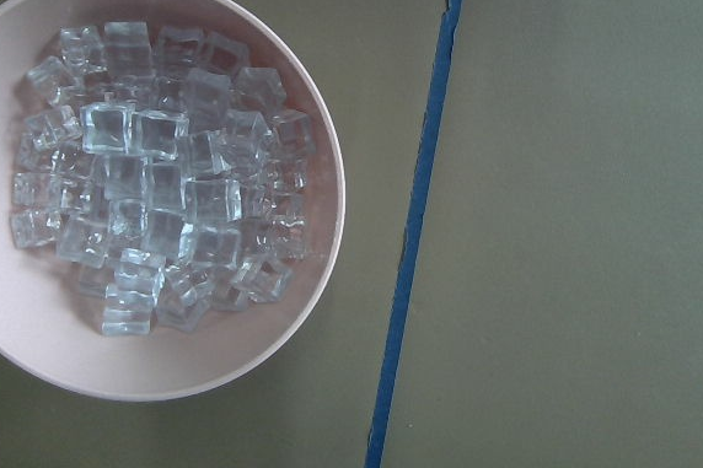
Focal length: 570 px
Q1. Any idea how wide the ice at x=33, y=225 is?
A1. 2.5 centimeters

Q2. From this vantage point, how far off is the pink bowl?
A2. 29.9 centimeters

